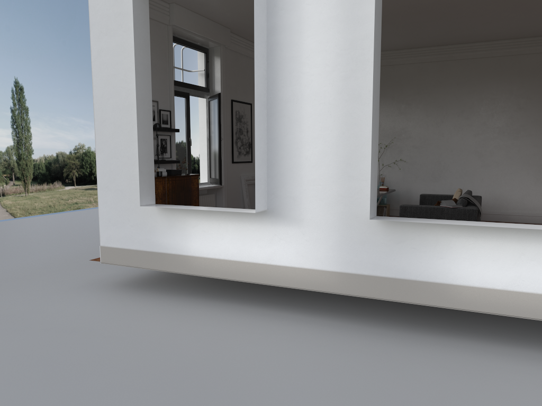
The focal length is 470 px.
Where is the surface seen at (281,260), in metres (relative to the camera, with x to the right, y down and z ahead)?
(0.13, 0.55, 5.47)

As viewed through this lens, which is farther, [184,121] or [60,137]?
[60,137]

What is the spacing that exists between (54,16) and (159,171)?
16.9ft

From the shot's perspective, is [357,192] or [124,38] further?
[124,38]

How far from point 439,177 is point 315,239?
692 cm

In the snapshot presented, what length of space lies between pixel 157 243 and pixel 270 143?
211 cm

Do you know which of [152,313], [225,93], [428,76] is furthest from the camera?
[428,76]

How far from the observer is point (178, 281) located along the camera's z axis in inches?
282

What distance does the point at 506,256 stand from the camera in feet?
14.6

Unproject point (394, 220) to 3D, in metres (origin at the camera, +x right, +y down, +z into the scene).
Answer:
(1.20, 0.07, 4.59)

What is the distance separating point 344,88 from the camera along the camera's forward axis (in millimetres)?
4926

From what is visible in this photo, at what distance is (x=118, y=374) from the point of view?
414cm

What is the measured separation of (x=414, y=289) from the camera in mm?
4851

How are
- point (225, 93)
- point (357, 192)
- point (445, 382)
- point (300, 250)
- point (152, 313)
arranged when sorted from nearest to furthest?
point (445, 382) → point (357, 192) → point (300, 250) → point (152, 313) → point (225, 93)

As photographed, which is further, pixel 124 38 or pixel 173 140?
pixel 173 140

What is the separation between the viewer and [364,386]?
391 centimetres

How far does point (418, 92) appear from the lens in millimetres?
11098

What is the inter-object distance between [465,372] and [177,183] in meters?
4.69

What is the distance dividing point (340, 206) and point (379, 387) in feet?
6.36

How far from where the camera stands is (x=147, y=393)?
12.5ft

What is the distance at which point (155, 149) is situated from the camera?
7627 mm

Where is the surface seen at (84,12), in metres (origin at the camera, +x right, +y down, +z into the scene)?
(-4.11, -4.45, 10.38)

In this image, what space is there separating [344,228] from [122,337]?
104 inches
